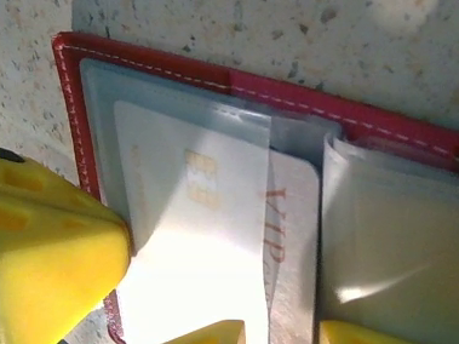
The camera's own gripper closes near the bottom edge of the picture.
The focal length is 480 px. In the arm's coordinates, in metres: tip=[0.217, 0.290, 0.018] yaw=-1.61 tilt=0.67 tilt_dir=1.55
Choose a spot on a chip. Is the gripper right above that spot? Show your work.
Chip: at (195, 194)
Where the gripper would land: (293, 334)
Gap right in the picture ≈ -0.025 m
Gap up in the picture ≈ 0.024 m
Picture right, in the arm's axes = (cos(yaw), sin(yaw)) = (cos(-1.61), sin(-1.61)) = (-0.039, -0.999)
Picture up, in the arm's axes = (-sin(yaw), cos(yaw)) = (0.999, -0.039)
Move = gap right · picture right + gap up · picture up = -0.025 · (-0.039, -0.999) + 0.024 · (0.999, -0.039) = (0.025, 0.024) m
Target = tip + move = (0.217, 0.290) + (0.025, 0.024) = (0.242, 0.314) m
Length of the move = √(0.025² + 0.024²) = 0.035 m
Lined up (within 0.02 m)? 0.035 ≥ 0.02, so no
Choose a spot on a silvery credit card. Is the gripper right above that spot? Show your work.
Silvery credit card: at (292, 236)
Where the gripper would land: (293, 334)
Gap right in the picture ≈ 0.000 m
Gap up in the picture ≈ 0.023 m
Picture right, in the arm's axes = (cos(yaw), sin(yaw)) = (cos(-1.61), sin(-1.61)) = (-0.039, -0.999)
Picture up, in the arm's axes = (-sin(yaw), cos(yaw)) = (0.999, -0.039)
Move = gap right · picture right + gap up · picture up = 0.000 · (-0.039, -0.999) + 0.023 · (0.999, -0.039) = (0.023, -0.001) m
Target = tip + move = (0.217, 0.290) + (0.023, -0.001) = (0.240, 0.289) m
Length of the move = √(0.023² + (-0.001)²) = 0.023 m
Lined up (within 0.02 m)? 0.023 ≥ 0.02, so no
